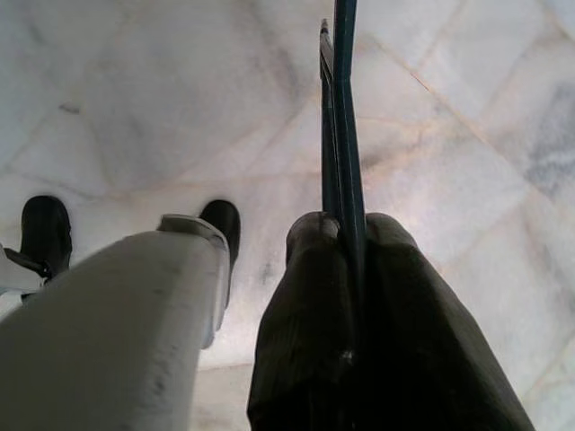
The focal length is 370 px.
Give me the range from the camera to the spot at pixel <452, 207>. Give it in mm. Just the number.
646

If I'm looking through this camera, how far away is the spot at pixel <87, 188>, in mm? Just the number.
588

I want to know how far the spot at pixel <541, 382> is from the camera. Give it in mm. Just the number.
691

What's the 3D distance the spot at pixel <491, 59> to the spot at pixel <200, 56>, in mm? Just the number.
507

